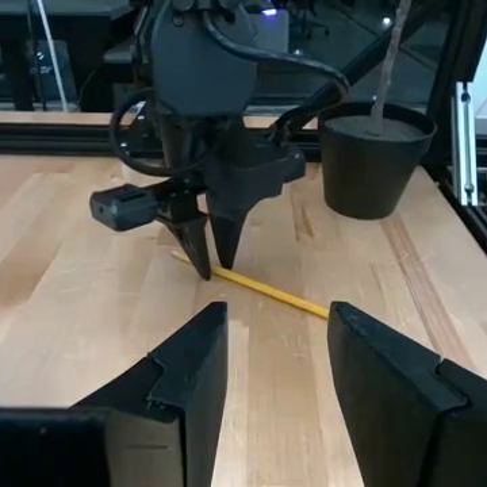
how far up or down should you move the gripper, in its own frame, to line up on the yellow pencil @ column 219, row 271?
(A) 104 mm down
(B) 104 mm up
A
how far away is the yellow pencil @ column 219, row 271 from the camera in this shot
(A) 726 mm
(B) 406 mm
B
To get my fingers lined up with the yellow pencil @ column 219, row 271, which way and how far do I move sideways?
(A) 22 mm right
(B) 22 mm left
B
